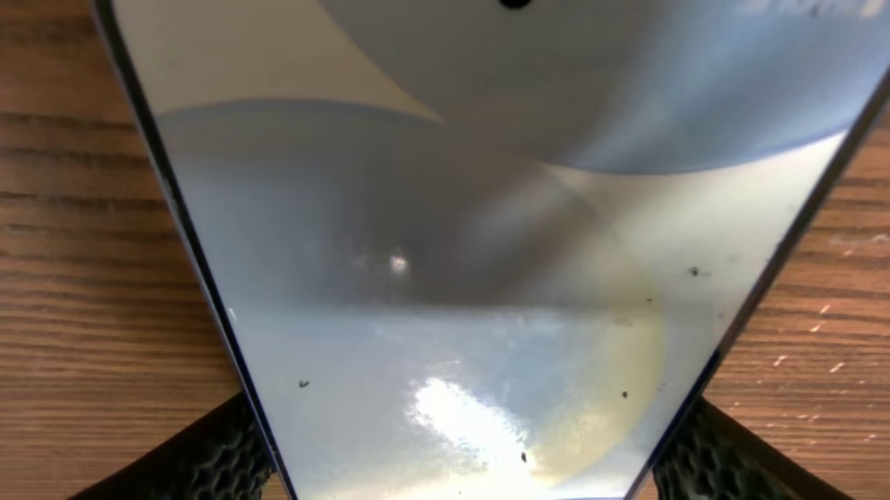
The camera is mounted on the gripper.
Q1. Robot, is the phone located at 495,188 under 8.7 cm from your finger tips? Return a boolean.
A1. true

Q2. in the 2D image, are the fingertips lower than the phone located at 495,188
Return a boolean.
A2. true

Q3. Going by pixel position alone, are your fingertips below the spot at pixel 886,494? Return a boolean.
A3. false

